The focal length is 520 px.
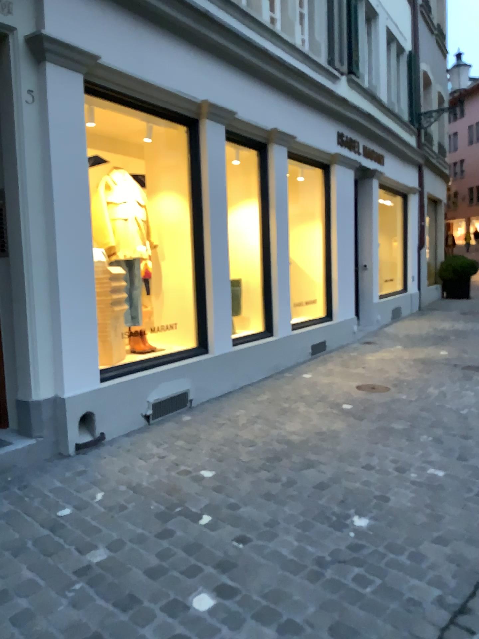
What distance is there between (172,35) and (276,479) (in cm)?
367

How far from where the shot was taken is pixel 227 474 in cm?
320

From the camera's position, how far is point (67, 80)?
3.51 metres

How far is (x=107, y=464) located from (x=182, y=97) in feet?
10.0

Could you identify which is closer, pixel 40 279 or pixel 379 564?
pixel 379 564

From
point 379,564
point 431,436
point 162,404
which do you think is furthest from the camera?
point 162,404

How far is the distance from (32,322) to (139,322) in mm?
1533

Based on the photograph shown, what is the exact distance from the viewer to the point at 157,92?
13.9ft

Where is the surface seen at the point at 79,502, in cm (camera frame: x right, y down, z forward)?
(-87, 104, 287)

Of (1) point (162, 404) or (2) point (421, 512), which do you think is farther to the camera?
(1) point (162, 404)

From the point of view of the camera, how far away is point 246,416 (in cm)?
432

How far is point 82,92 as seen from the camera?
3.78 metres

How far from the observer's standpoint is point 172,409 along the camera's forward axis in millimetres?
4496

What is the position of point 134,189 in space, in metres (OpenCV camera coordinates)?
(-0.97, -1.14, 4.88)

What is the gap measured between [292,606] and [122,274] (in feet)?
10.9

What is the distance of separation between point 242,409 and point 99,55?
9.71 ft

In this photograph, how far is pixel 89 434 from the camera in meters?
3.74

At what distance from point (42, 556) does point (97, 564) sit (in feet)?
0.90

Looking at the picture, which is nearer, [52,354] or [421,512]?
[421,512]

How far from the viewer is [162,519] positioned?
2.66 metres

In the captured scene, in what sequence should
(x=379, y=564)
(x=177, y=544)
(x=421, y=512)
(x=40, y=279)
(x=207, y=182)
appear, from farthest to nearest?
(x=207, y=182), (x=40, y=279), (x=421, y=512), (x=177, y=544), (x=379, y=564)

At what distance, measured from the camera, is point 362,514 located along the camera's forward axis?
2674 mm

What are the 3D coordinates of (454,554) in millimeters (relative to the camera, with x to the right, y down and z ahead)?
(953, 1067, 2314)
